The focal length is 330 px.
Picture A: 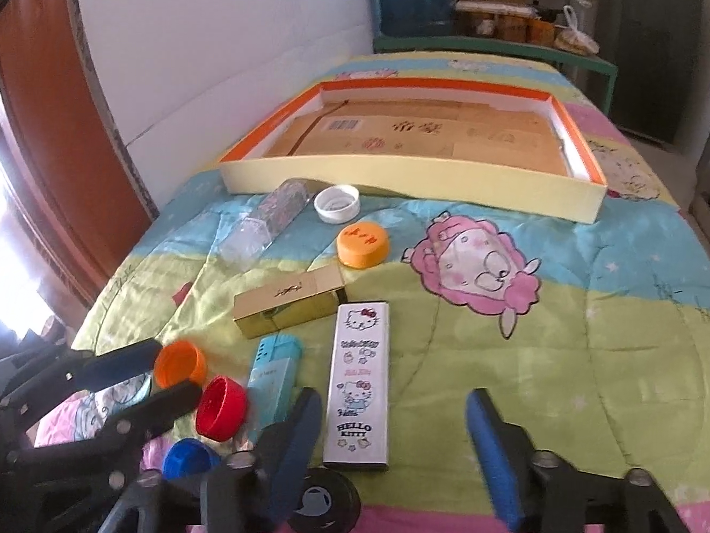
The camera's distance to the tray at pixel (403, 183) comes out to 216 mm.
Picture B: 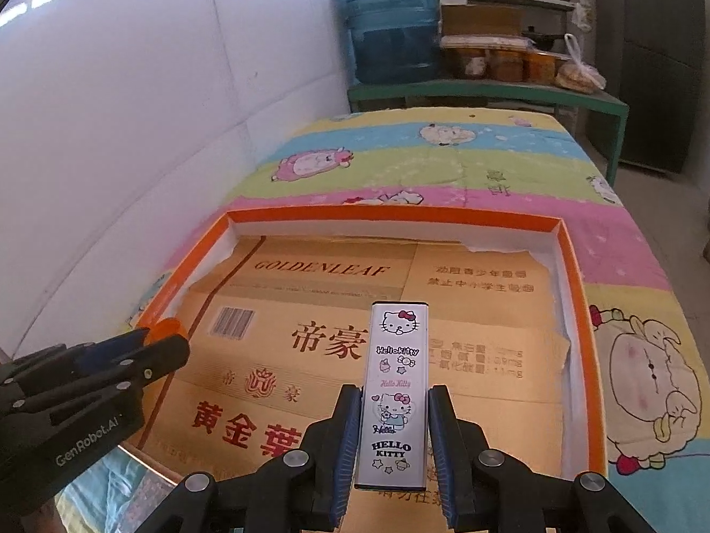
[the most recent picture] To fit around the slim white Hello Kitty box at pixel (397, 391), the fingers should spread 24 mm.
